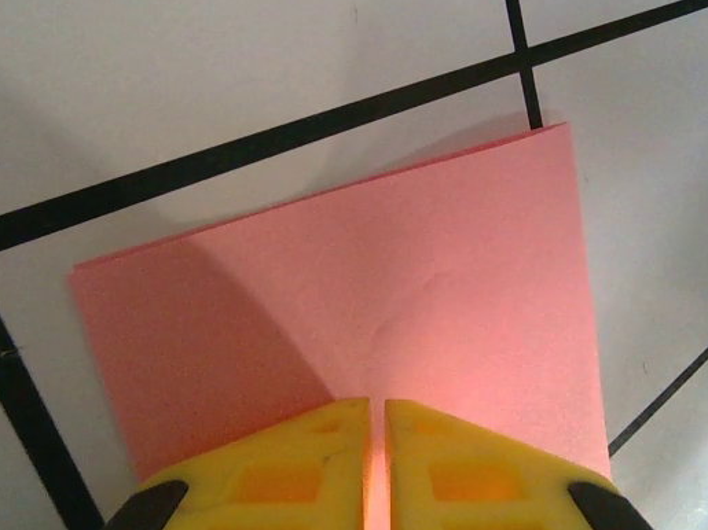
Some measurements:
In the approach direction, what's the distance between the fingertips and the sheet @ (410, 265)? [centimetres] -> 1.6 centimetres.
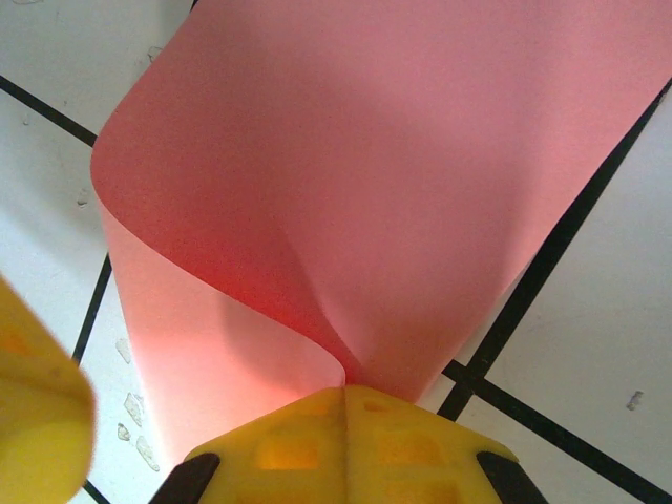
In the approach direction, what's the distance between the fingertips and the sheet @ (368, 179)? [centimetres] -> 1.8 centimetres.
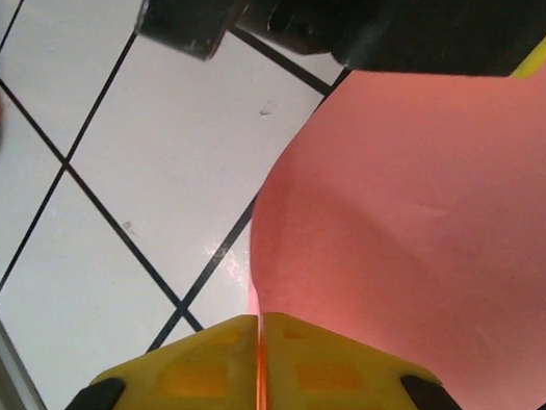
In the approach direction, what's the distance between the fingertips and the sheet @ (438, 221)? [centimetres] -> 3.4 centimetres.
